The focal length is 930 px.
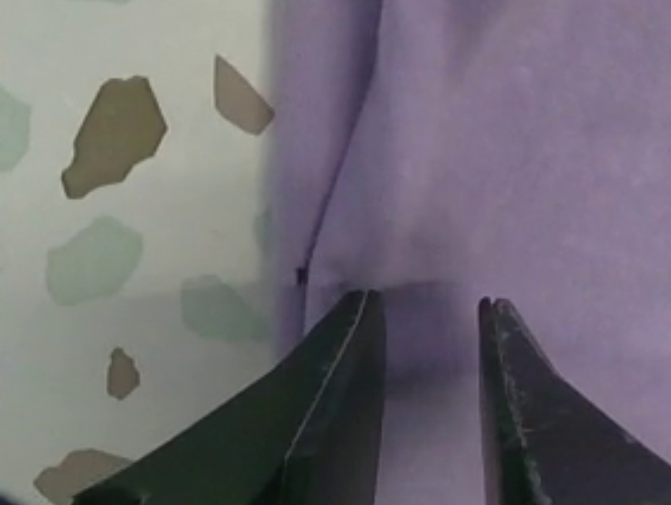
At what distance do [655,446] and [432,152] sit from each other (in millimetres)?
81

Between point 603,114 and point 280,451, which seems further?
point 603,114

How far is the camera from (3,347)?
0.152m

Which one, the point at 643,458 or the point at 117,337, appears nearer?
the point at 643,458

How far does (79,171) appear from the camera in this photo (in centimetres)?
14.7

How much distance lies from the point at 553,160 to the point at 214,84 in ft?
0.193

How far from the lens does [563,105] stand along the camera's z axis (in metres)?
0.155

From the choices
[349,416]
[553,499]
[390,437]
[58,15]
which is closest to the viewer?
[553,499]

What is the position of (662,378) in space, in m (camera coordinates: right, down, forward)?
(0.065, 0.025, 0.180)

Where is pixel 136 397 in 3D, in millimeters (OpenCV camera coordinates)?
(-32, 23, 160)

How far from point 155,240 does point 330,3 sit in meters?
0.047

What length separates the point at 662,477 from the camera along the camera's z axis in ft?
0.253

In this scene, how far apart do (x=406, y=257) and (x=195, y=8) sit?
2.07 inches

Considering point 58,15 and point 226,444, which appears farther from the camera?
point 58,15

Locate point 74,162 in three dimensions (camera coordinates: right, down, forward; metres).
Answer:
(-0.039, -0.014, 0.146)

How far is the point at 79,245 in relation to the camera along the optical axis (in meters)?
0.150

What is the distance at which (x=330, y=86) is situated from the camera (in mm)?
149

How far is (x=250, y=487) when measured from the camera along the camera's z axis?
7.9 cm

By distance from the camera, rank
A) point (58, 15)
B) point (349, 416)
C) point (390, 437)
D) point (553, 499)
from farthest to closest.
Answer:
point (390, 437)
point (58, 15)
point (349, 416)
point (553, 499)

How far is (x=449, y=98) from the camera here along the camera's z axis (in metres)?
0.150

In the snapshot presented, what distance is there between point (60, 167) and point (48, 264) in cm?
1.5

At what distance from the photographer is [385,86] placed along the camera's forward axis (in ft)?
0.480

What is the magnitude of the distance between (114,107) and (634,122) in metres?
0.088
